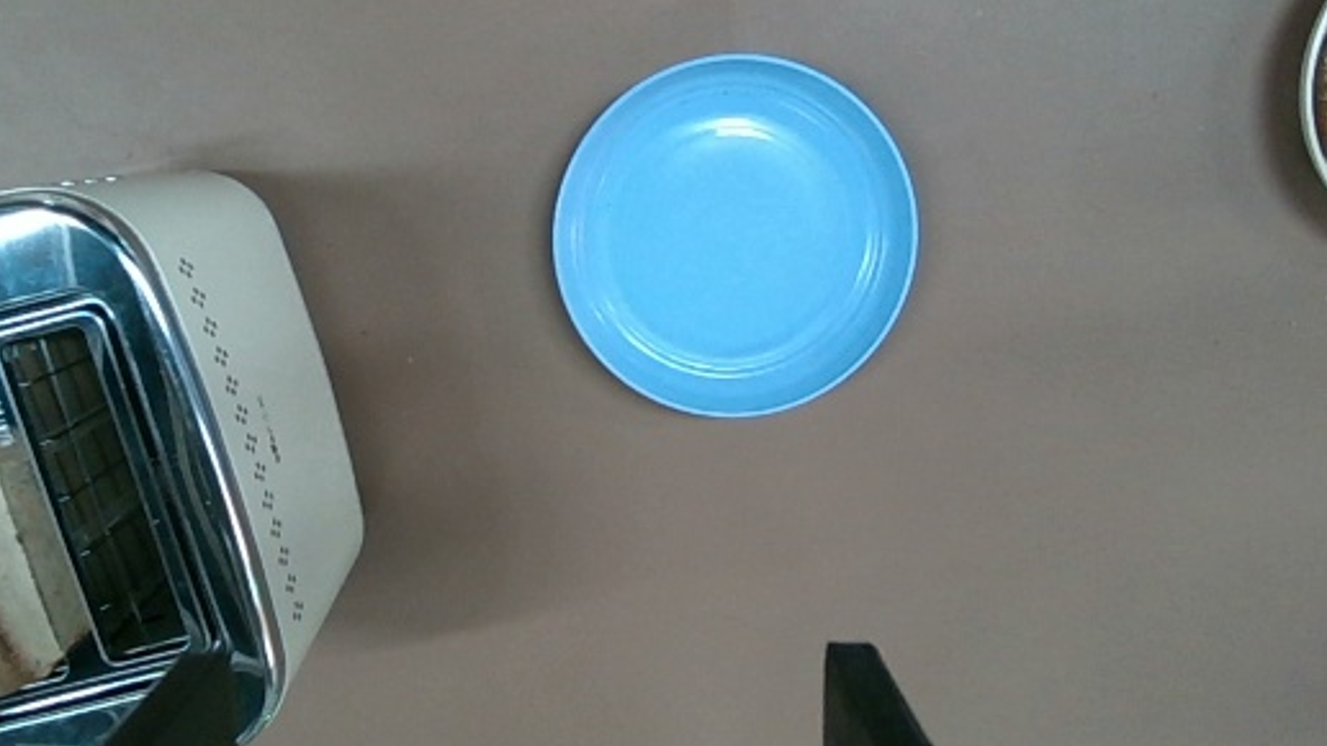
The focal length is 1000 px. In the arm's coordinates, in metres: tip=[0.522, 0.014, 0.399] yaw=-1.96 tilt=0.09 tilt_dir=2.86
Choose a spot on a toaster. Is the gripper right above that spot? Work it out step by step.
Toaster: pixel (271, 410)
Going straight down, the gripper lands at: (574, 279)
Error right in the image: about -0.139 m
Error up in the image: about -0.042 m
Image right, in the arm's axes = (cos(yaw), sin(yaw)) = (cos(-1.96), sin(-1.96)) = (-0.379, -0.925)
Image up, in the arm's axes = (-sin(yaw), cos(yaw)) = (0.925, -0.379)
Move = error right * image right + error up * image up = -0.139 * (-0.379, -0.925) + (-0.042) * (0.925, -0.379) = (0.014, 0.144) m
New position = tip + move = (0.522, 0.014) + (0.014, 0.144) = (0.536, 0.158) m
Distance to move = sqrt(0.014^2 + 0.144^2) = 0.145 m
Lined up (within 0.02 m)? 0.145 >= 0.02, so no
